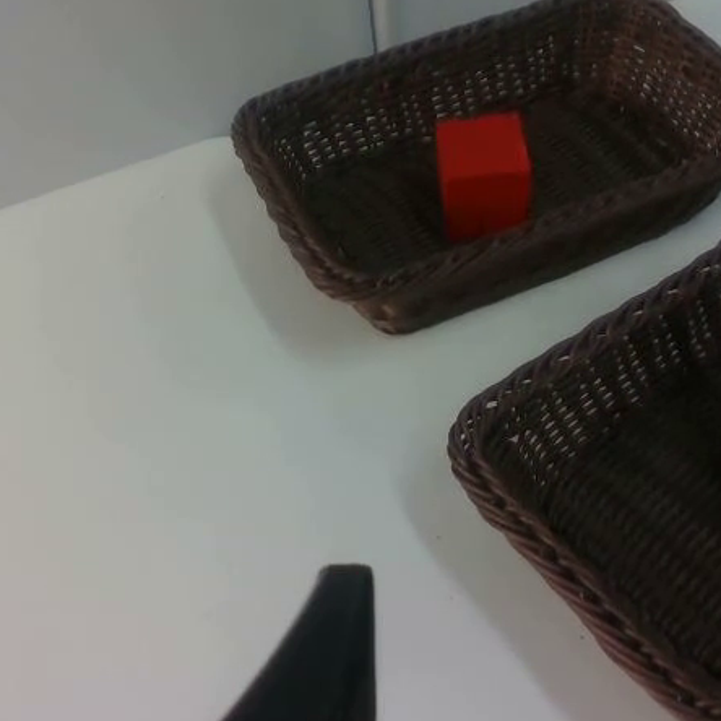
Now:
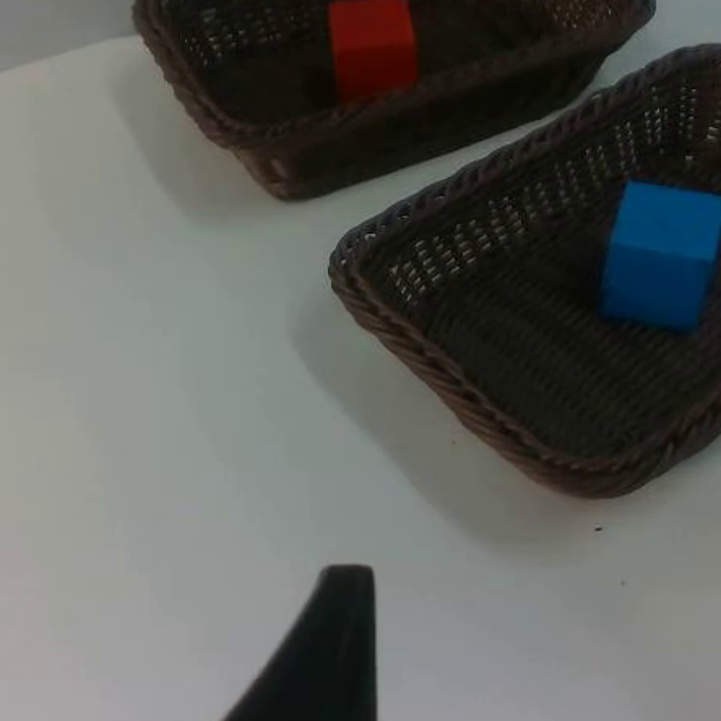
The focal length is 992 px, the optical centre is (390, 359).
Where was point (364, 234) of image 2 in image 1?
[485, 403]
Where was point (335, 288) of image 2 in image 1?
[455, 471]
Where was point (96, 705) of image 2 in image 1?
out of view
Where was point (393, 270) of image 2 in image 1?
[514, 440]
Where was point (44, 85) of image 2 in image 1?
[138, 194]
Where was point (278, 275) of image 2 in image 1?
[385, 422]
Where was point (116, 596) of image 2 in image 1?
out of view
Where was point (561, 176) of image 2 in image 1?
[693, 324]
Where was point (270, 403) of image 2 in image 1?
[382, 580]
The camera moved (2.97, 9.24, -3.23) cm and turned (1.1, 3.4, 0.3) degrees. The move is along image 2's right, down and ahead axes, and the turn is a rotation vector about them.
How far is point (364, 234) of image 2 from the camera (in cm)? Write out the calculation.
Same point in image 1: (485, 403)
Lens distortion: small
Corrected for the turn = (485, 403) rotated by (-1.1, -3.4, -0.3) degrees = (426, 422)
Disparity in y = 422 − 234 = 188 px
Pixels from centre = 422 − 359 = 63 px
Depth = (focal length × move down − pixels from centre × move ahead) ÷ disparity = (992 × 9.24 − 63 × (-3.23)) ÷ 188 = (9166.08 − (-203.49)) ÷ 188 = 9369.57 ÷ 188 = 49.8 cm
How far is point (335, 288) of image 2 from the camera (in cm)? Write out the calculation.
Same point in image 1: (455, 471)
Lens distortion: small
Corrected for the turn = (455, 471) rotated by (-1.1, -3.4, -0.3) degrees = (397, 490)
Disparity in y = 490 − 288 = 202 px
Pixels from centre = 490 − 359 = 131 px
Depth = (focal length × move down − pixels from centre × move ahead) ÷ disparity = (992 × 9.24 − 131 × (-3.23)) ÷ 202 = (9166.08 − (-423.13)) ÷ 202 = 9589.21 ÷ 202 = 47.5 cm
